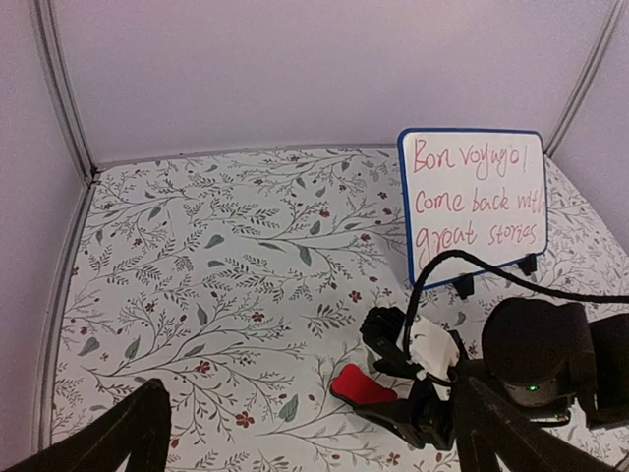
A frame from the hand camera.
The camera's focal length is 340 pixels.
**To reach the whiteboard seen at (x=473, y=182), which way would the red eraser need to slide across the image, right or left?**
Right.

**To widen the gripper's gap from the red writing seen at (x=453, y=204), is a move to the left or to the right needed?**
Left.

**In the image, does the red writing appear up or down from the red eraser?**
Up.

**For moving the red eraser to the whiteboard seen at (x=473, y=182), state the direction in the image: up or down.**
Up.

